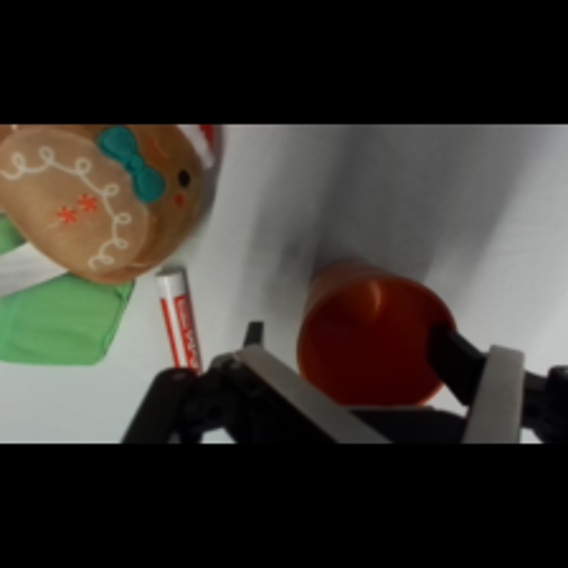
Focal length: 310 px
Q1. Please tell me the depth of the green block at (57, 320) as seen from the camera. A rough figure will do.
A1. approx. 20 centimetres

Q2. Of the two, the point at (424, 186) and the brown gingerbread-style toy at (102, 191), which is closest to the camera?
A2. the brown gingerbread-style toy at (102, 191)

Q3. What's the depth to the point at (330, 221)? A rough figure will do.
A3. approx. 20 centimetres

